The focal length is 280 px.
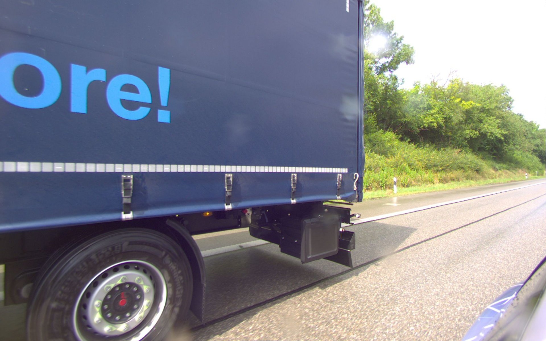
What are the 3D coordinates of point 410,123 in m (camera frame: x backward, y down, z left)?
(-34.72, -5.22, -17.36)

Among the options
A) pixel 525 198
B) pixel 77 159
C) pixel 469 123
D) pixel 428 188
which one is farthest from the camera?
pixel 469 123

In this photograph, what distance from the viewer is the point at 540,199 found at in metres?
14.0

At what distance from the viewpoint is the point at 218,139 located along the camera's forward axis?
2.37 metres

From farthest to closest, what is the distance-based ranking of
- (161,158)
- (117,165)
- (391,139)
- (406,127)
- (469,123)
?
(469,123), (406,127), (391,139), (161,158), (117,165)

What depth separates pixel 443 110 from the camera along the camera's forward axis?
3581 centimetres

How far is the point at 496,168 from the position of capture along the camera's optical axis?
162ft

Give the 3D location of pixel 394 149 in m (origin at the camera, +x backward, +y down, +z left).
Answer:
(-29.14, -1.72, -12.95)

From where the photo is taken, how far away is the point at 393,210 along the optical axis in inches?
390

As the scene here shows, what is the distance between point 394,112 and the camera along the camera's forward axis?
36.1 metres

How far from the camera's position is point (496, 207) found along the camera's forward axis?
10.9m

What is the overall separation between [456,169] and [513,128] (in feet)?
111

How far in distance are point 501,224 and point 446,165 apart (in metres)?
26.6

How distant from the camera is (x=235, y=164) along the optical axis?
239 centimetres

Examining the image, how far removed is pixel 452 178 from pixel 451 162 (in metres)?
2.36

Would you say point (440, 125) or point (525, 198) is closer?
point (525, 198)

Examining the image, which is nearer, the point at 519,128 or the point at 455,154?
the point at 455,154

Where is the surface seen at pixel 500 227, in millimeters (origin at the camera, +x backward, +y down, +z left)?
(-7171, 1470, -5869)

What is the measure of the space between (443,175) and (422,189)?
10.7 metres

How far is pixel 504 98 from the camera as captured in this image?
184ft

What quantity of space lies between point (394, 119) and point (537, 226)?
30.2 meters

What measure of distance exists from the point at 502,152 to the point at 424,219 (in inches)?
3121

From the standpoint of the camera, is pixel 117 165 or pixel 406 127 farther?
pixel 406 127
